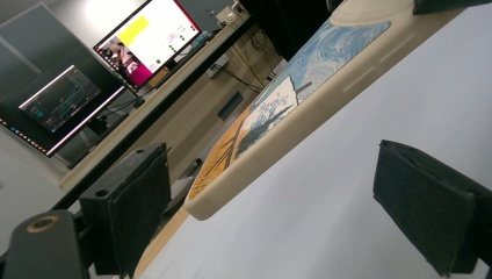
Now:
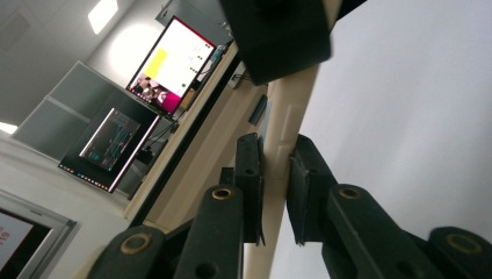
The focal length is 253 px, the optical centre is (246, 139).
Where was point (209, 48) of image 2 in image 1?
[194, 31]
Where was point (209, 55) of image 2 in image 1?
[192, 38]
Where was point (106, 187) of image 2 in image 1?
[44, 150]
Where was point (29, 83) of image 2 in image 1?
out of view
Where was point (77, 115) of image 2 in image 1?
[26, 62]
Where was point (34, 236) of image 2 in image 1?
out of view
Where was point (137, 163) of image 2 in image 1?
[87, 131]
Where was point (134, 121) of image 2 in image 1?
[94, 85]
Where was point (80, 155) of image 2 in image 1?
[20, 107]
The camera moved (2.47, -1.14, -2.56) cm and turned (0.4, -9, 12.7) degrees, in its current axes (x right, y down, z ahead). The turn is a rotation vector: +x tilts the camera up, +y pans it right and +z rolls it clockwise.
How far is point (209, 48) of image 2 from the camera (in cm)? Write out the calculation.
In image 1: (194, 31)
Lens distortion: small
With the camera's turn undone = (194, 31) rotated by (-0.4, 9, -12.7) degrees = (213, 45)
Parallax in x = 213 - 209 = 4 px, too small to triangulate
Depth ~ 177.4 cm
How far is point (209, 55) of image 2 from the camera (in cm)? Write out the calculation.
In image 1: (192, 38)
Lens distortion: small
With the camera's turn undone = (192, 38) rotated by (-0.4, 9, -12.7) degrees = (212, 52)
Parallax in x = 212 - 209 = 3 px, too small to triangulate
Depth ~ 178.4 cm
